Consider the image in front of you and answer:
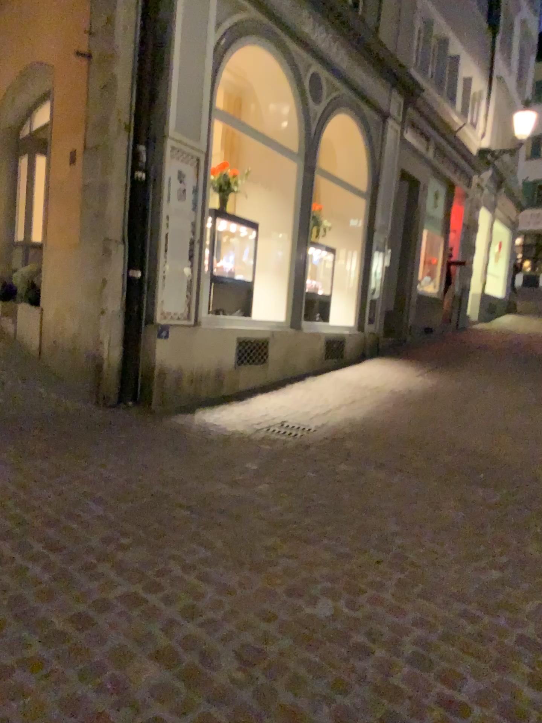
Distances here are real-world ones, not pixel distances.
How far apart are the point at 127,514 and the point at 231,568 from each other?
675 mm

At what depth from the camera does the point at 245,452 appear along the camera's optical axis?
4.13 metres

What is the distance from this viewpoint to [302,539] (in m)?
2.82

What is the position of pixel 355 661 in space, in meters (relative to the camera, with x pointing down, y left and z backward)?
(1.03, -0.29, -1.99)

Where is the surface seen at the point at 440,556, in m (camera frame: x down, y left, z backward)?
(0.96, -0.81, -2.81)

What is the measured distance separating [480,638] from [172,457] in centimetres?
218

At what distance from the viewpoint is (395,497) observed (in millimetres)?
3494

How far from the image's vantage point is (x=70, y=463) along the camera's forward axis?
349 cm

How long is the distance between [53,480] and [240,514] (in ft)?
3.40

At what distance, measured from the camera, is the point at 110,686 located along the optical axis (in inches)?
67.9

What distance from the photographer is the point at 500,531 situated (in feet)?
10.4

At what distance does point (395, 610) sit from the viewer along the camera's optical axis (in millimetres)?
2322

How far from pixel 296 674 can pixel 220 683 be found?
25cm

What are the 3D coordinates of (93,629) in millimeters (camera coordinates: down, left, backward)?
(915, 586, -1967)

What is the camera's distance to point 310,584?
2.43m

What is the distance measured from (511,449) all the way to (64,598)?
374 cm

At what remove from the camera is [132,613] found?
6.84 feet
